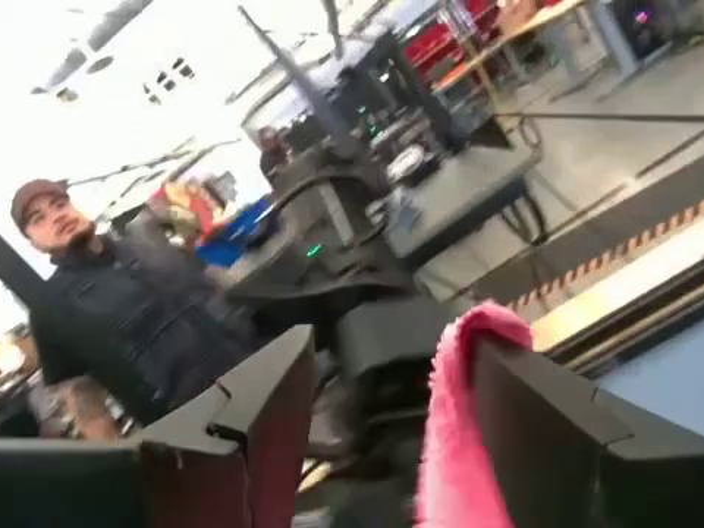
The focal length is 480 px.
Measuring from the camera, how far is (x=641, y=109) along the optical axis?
121.41 inches

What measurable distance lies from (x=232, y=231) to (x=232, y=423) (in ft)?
7.566

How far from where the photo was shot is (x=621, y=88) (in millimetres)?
3630

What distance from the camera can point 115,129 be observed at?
341.4 centimetres

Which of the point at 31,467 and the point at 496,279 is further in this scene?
the point at 496,279

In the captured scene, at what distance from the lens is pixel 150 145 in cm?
352.8

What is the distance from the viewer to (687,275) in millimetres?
586

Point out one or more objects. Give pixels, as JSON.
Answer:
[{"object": "person", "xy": [107, 323]}]

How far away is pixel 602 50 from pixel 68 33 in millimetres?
4170

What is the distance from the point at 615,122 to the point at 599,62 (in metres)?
1.352

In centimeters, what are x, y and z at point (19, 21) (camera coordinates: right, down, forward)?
(-203.8, -148.7, 285.3)

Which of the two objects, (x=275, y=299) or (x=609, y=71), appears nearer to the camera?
(x=275, y=299)

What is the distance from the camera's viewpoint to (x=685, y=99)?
282.3 cm

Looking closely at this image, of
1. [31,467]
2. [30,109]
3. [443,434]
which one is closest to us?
[31,467]

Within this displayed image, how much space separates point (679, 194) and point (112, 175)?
3.471 m

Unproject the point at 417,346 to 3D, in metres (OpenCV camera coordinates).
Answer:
(0.026, 0.034, 0.192)

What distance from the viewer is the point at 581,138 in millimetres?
3321

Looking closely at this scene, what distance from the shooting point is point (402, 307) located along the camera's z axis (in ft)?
0.678
